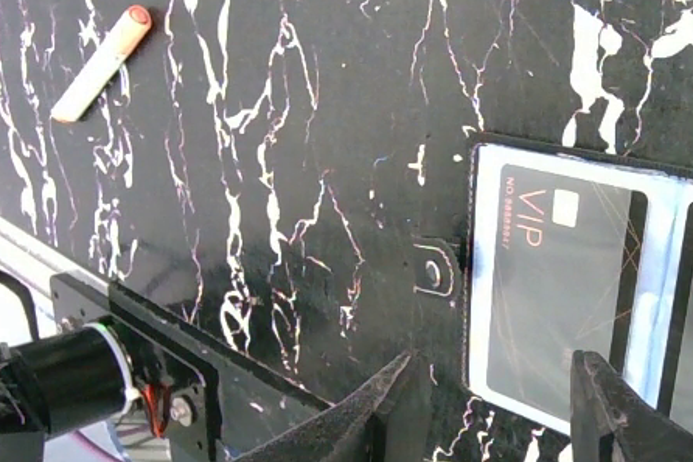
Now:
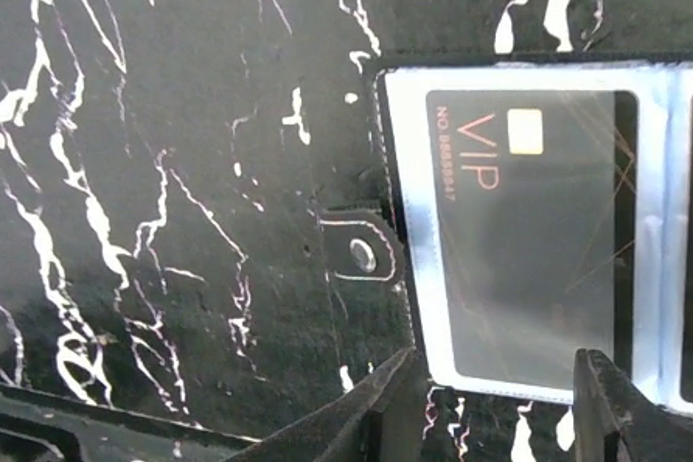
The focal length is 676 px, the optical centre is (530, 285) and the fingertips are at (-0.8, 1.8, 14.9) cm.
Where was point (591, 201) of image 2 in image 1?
[604, 271]
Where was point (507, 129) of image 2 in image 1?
[552, 204]
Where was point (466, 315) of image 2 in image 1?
[501, 340]
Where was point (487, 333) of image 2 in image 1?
[513, 359]
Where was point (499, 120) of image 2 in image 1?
[548, 195]
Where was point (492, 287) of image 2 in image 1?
[522, 323]
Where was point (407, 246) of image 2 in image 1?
[469, 276]
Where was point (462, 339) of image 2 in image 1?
[495, 360]
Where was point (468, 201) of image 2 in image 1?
[517, 252]
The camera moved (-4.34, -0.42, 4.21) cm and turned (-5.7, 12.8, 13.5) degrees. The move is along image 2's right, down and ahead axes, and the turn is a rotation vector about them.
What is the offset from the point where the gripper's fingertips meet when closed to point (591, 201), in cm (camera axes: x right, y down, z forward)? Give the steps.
In image 1: (604, 271)
Lens distortion: small
With the camera's turn undone = (604, 271) rotated by (5.7, -12.8, -13.5) degrees = (440, 204)
Parallax in x = 440 - 591 = -151 px
Pixels from centre = 440 - 530 = -90 px
Depth = (focal length * move right - pixels from centre * move ahead) / parallax = (676 * (-4.34) - (-90) * 4.21) / (-151) = (-2933.84 - (-378.9)) / (-151) = -2554.94 / (-151) = 16.9 cm
Right of the camera = (x - centre x) * depth / focal length = (591 - 530) * 16.9 / 676 = 1.5 cm
Down from the camera = (y - centre y) * depth / focal length = (201 - 285) * 16.9 / 676 = -2.1 cm
From the fingertips = (right, down, depth) - fingertips = (1.5, -2.1, 16.9) - (-0.8, 1.8, 14.9) = (2.3, -3.9, 2.0) cm
Would closing now pinch that exact spot? no
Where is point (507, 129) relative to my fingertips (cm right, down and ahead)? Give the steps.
In image 1: (552, 204)
Lens distortion: small
With the camera's turn undone = (552, 204) rotated by (5.7, -12.8, -13.5) degrees = (371, 148)
Parallax in x = 371 - 507 = -136 px
Pixels from centre = 371 - 530 = -159 px
Depth = (focal length * move right - pixels from centre * move ahead) / parallax = (676 * (-4.34) - (-159) * 4.21) / (-136) = (-2933.84 - (-669.39)) / (-136) = -2264.45 / (-136) = 16.7 cm
Right of the camera = (x - centre x) * depth / focal length = (507 - 530) * 16.7 / 676 = -0.6 cm
Down from the camera = (y - centre y) * depth / focal length = (129 - 285) * 16.7 / 676 = -3.9 cm
From the fingertips = (right, down, depth) - fingertips = (-0.6, -3.9, 16.7) - (-0.8, 1.8, 14.9) = (0.2, -5.7, 1.8) cm
Would closing now pinch that exact spot? no
